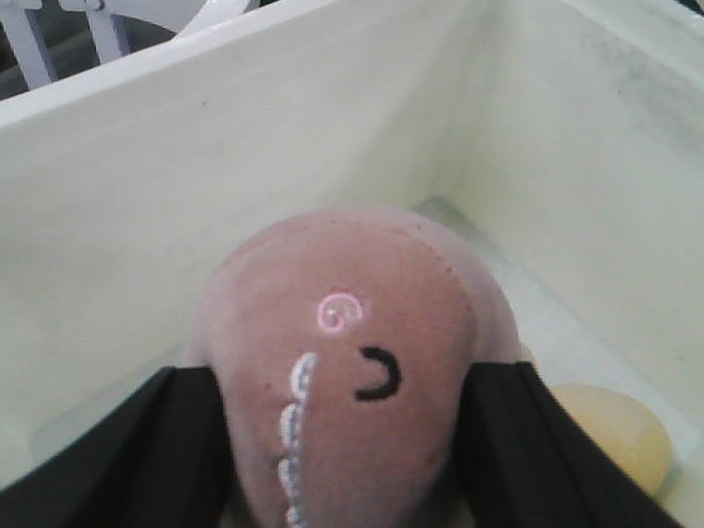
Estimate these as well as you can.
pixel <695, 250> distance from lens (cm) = 30.7
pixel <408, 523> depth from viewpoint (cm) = 9.6
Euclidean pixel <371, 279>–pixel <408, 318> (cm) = 0.9
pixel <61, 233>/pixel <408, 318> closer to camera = pixel <408, 318>
